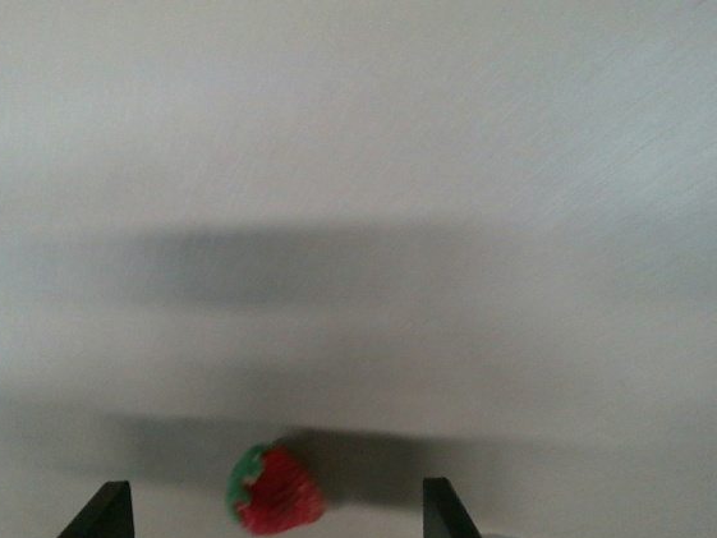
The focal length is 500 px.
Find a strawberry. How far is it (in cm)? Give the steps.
Pixel: (275, 497)
Edges: (239, 462), (302, 525)
Span in pixels = sqrt((302 - 239)^2 + (525 - 462)^2) = 89 px
True span ≈ 3.4 cm
Distance = focal length * true span / span in pixels = 500 * 3.4 / 89 = 19.1 cm
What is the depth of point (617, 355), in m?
0.158
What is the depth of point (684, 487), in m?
0.159
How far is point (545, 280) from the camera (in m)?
0.160
